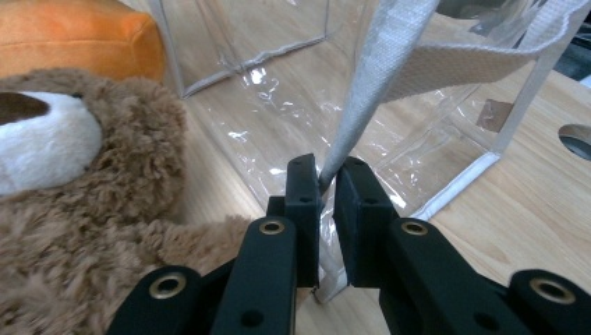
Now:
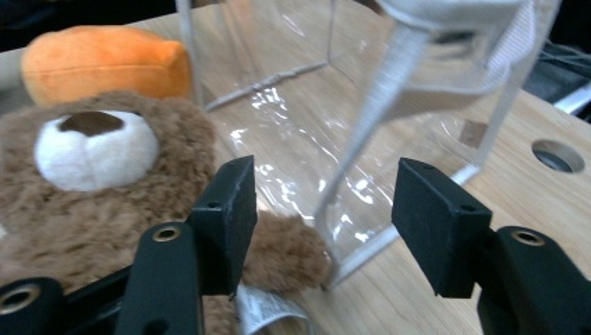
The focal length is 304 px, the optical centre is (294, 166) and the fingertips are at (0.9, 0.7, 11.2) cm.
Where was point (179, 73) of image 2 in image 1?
[148, 50]
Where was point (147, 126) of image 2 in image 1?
[85, 111]
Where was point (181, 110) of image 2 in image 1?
[144, 93]
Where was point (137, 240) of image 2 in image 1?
[58, 260]
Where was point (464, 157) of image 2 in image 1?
[482, 142]
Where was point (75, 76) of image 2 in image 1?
[19, 52]
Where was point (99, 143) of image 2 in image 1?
[11, 133]
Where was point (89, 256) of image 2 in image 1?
out of view
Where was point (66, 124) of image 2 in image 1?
out of view
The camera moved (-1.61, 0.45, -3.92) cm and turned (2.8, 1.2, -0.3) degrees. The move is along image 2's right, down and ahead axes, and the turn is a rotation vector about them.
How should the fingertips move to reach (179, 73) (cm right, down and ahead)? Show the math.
Same point in image 1: (148, 50)
Lens distortion: small
With the camera's turn undone = (148, 50) rotated by (-2.8, -1.2, 0.3) degrees = (143, 65)
Shift in x = 143 − 179 = -36 px
Pixels from centre = 143 − 294 = -151 px
Depth = (focal length × move right − pixels from centre × move ahead) / shift = (304 × (-1.61) − (-151) × (-3.92)) / (-36) = (-489.44 − 591.92) / (-36) = -1081.36 / (-36) = 30.0 cm
Right of the camera ≈ -11.5 cm
Down from the camera ≈ -9.3 cm
From the fingertips = (right, down, depth) − fingertips = (-11.5, -9.3, 30.0) − (0.9, 0.7, 11.2) = (-12.4, -10.0, 18.8) cm
Between the fingers? no
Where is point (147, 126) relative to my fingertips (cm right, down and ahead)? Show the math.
Same point in image 1: (85, 111)
Lens distortion: small
With the camera's turn undone = (85, 111) rotated by (-2.8, -1.2, 0.3) degrees = (77, 124)
Shift in x = 77 − 147 = -70 px
Pixels from centre = 77 − 294 = -217 px
Depth = (focal length × move right − pixels from centre × move ahead) / shift = (304 × (-1.61) − (-217) × (-3.92)) / (-70) = (-489.44 − 850.64) / (-70) = -1340.08 / (-70) = 19.1 cm
Right of the camera ≈ -9.4 cm
Down from the camera ≈ -2.6 cm
From the fingertips = (right, down, depth) − fingertips = (-9.4, -2.6, 19.1) − (0.9, 0.7, 11.2) = (-10.3, -3.3, 7.9) cm
Between the fingers? no
